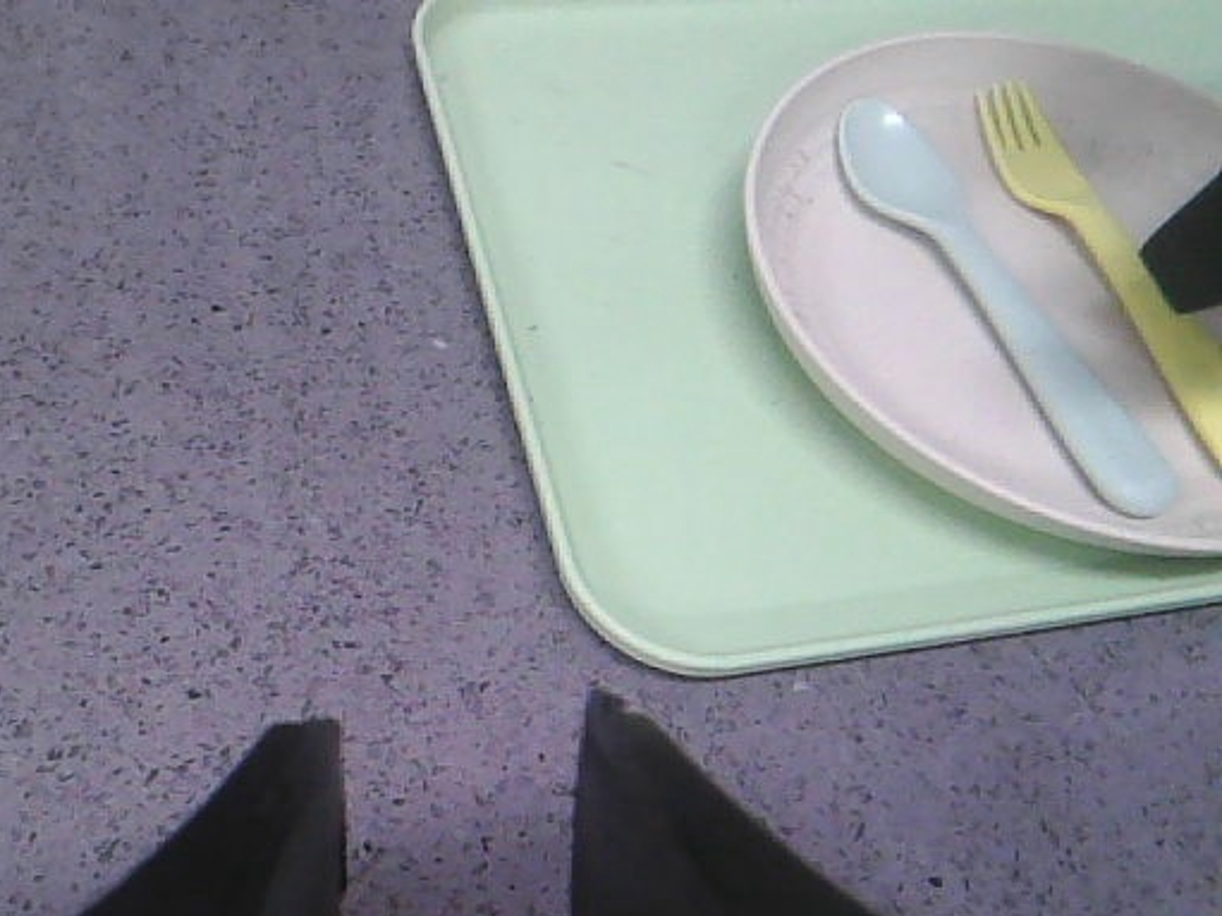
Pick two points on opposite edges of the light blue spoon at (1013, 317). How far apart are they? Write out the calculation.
Actual span ≈ 15.7 cm
Edges: (847, 111), (1166, 508)
Span in the image = √((1166 - 847)² + (508 - 111)²) = 509 px
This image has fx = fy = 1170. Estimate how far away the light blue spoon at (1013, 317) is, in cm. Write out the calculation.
Distance from the camera = focal length × actual span / span in the image = 1170 × 15.7 / 509 = 36.1 cm
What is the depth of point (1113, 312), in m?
0.359
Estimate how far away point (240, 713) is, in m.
0.268
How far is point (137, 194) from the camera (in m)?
0.354
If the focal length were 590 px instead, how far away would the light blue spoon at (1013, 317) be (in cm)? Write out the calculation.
Distance from the camera = focal length × actual span / span in the image = 590 × 15.7 / 509 = 18.2 cm
